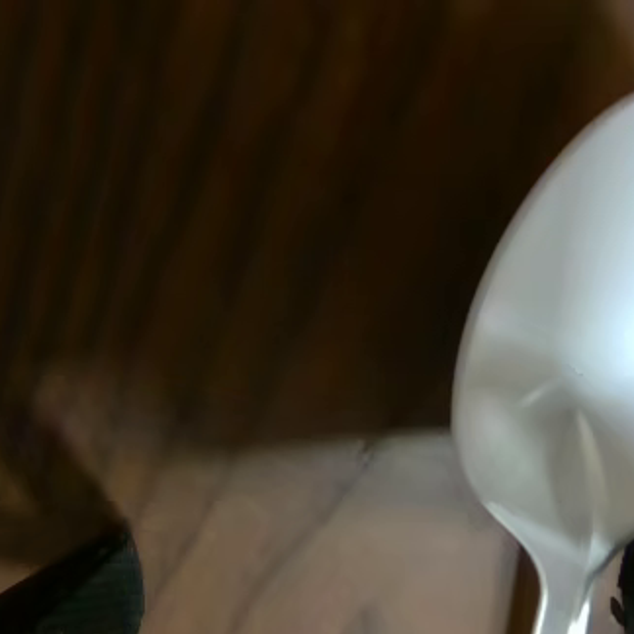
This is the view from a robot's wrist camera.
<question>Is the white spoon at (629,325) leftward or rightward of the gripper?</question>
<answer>right</answer>
